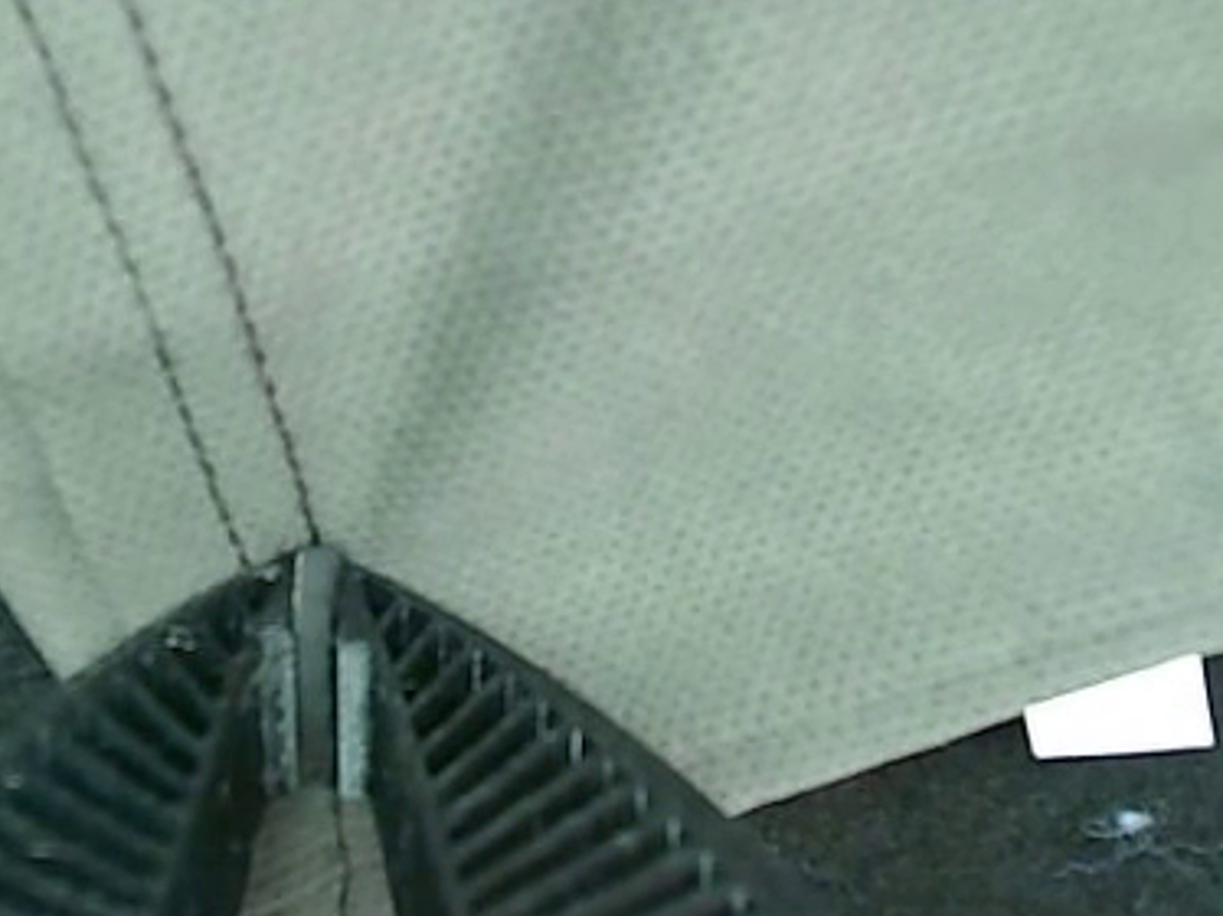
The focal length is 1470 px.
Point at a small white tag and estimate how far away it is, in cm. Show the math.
Position in the image: (1149, 711)
Edges: (1028, 733), (1208, 700)
Apparent size = √((1208 − 1028)² + (733 − 700)²) = 183 px
Actual size ≈ 2.0 cm
Depth = focal length × actual size / apparent size = 1470 × 2.0 / 183 = 16.1 cm
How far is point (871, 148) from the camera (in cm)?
14.1
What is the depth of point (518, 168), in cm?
13.7
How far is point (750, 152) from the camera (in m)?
0.140
